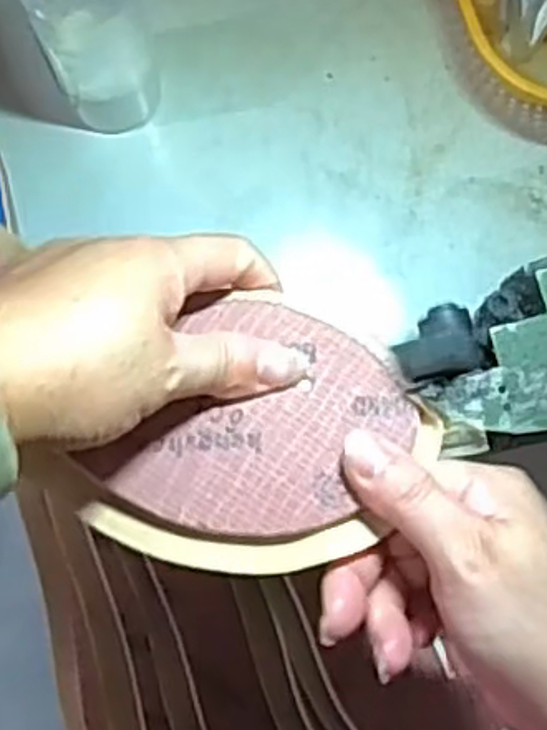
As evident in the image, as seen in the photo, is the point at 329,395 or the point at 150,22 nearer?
the point at 329,395

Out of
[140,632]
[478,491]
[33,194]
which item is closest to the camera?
[478,491]

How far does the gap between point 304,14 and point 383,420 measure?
32.0 centimetres

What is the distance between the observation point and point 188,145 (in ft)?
1.857

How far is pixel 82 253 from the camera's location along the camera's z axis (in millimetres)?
324

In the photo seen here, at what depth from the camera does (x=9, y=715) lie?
52.9cm

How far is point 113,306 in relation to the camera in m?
0.308

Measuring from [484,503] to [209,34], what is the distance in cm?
35.4

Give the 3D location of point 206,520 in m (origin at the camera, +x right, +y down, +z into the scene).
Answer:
(-0.023, 0.054, 0.354)

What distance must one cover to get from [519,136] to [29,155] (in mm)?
287

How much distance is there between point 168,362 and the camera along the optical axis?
0.324 m

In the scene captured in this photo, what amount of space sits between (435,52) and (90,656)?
0.388 metres

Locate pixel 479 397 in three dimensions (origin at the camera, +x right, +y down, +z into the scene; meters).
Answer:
(0.080, 0.012, 0.375)

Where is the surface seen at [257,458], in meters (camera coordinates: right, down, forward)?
(-0.005, 0.033, 0.359)

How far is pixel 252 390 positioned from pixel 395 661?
0.106m

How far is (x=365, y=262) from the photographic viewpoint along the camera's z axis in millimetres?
570

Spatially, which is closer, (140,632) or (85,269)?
(85,269)

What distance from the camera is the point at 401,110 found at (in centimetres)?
57.3

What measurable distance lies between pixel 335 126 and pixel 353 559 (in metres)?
0.300

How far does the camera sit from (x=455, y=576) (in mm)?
328

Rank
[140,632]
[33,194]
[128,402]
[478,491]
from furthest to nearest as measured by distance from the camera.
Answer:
[33,194], [140,632], [478,491], [128,402]

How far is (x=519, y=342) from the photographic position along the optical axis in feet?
1.235

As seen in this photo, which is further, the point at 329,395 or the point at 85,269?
the point at 329,395
